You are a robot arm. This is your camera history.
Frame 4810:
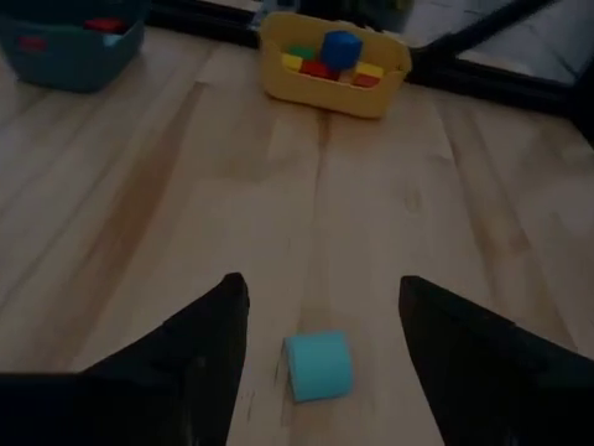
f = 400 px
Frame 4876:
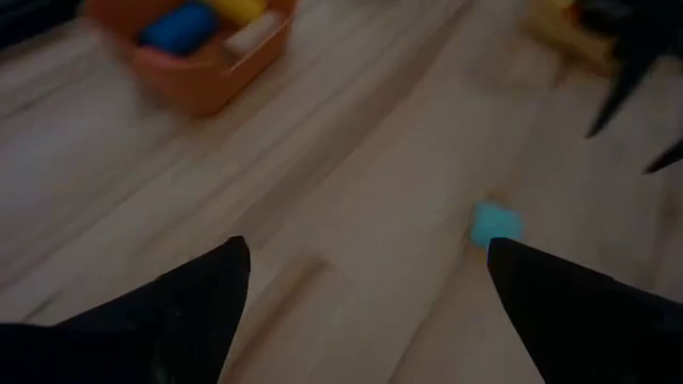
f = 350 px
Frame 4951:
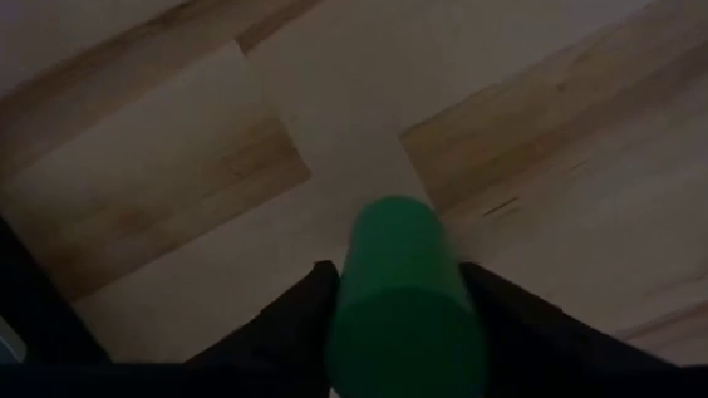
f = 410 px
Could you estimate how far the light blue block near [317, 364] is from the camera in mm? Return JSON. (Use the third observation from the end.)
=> {"estimate_mm": 203}
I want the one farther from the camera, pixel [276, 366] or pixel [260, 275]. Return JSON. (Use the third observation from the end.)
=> {"estimate": "pixel [260, 275]"}
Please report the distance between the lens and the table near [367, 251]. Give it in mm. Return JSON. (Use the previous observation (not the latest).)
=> {"estimate_mm": 241}
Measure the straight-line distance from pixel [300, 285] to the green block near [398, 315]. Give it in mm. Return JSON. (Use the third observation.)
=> {"estimate_mm": 26}
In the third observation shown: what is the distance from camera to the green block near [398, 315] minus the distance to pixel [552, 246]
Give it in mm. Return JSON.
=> {"estimate_mm": -53}
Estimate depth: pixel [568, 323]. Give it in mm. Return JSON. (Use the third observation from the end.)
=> {"estimate_mm": 276}
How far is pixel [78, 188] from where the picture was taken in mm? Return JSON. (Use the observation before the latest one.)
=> {"estimate_mm": 228}
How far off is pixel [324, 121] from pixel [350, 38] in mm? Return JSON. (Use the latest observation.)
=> {"estimate_mm": 24}
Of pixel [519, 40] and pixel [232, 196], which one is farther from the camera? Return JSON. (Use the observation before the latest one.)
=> {"estimate": "pixel [519, 40]"}
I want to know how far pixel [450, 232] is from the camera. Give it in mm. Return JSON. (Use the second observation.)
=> {"estimate_mm": 260}
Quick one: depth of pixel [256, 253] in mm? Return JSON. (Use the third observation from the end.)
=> {"estimate_mm": 270}
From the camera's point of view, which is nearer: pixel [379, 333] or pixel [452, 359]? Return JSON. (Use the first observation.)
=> {"estimate": "pixel [452, 359]"}
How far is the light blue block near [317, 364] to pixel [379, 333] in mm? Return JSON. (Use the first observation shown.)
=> {"estimate_mm": 56}
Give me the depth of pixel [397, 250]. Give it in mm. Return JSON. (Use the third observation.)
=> {"estimate_mm": 86}
